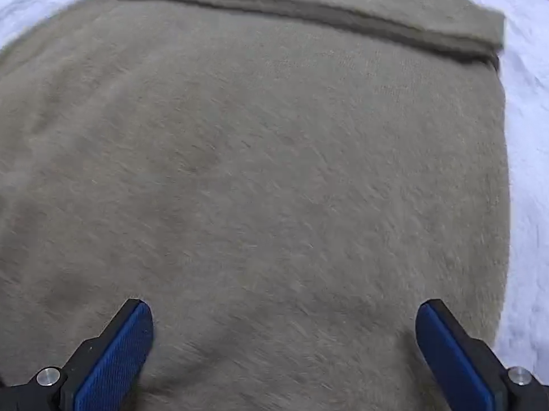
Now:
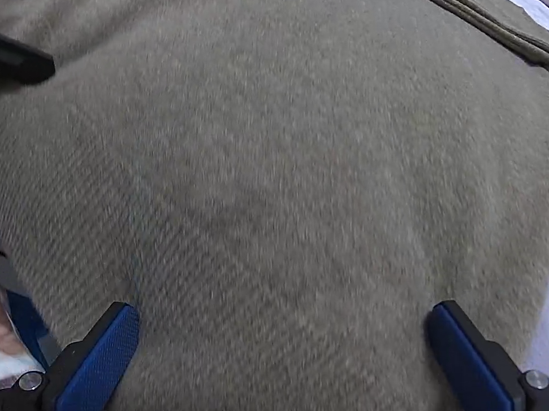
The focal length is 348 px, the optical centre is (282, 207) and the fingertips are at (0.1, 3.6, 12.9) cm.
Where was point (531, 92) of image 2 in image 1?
[467, 107]
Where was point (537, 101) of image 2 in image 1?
[475, 116]
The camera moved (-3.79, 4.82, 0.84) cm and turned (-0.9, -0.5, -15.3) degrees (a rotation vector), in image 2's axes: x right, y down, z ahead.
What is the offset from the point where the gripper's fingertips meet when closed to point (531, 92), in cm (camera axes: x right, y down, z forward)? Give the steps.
Match in image 1: (467, 107)
Lens distortion: too large to triangulate
Estimated depth ≈ 19.1 cm
Right of the camera ≈ 17.8 cm
Down from the camera ≈ -8.2 cm
From the fingertips = (right, down, depth) - fingertips = (17.8, -8.2, 19.1) - (0.1, 3.6, 12.9) = (17.7, -11.8, 6.2) cm
Would closing now pinch that exact spot? no
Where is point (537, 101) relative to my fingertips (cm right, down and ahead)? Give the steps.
Match in image 1: (475, 116)
Lens distortion: too large to triangulate
Estimated depth ≈ 18.6 cm
Right of the camera ≈ 17.9 cm
Down from the camera ≈ -7.4 cm
From the fingertips = (right, down, depth) - fingertips = (17.9, -7.4, 18.6) - (0.1, 3.6, 12.9) = (17.8, -11.0, 5.7) cm
Would closing now pinch that exact spot? no
